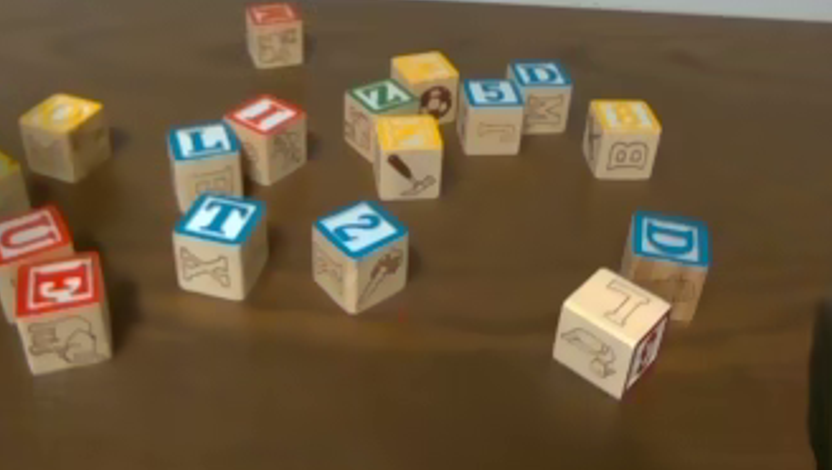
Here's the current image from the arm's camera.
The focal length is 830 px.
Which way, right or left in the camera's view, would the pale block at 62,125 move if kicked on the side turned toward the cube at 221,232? left
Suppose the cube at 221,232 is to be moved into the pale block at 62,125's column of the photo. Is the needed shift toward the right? no
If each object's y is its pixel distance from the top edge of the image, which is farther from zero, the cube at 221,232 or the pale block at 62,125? the cube
